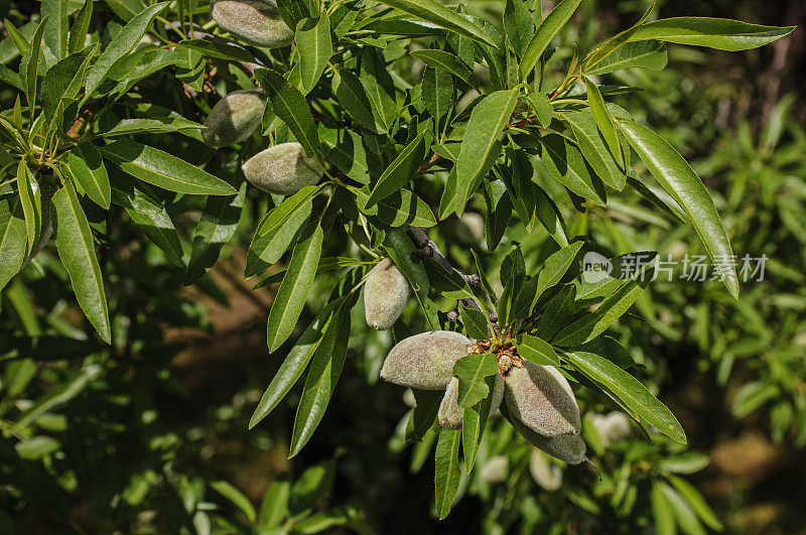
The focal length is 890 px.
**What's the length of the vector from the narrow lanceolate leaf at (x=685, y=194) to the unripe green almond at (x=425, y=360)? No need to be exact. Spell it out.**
eleven centimetres

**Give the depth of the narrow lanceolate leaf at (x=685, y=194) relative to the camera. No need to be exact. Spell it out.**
thirty-one centimetres

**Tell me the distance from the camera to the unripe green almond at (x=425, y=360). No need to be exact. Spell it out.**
thirty-three centimetres

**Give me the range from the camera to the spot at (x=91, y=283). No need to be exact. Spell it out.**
thirty-two centimetres

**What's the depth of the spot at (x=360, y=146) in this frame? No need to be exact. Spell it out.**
thirty-five centimetres

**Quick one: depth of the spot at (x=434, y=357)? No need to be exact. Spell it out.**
thirty-three centimetres

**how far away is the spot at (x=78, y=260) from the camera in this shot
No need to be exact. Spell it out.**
thirty-two centimetres

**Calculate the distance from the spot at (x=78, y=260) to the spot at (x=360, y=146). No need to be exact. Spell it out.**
eleven centimetres

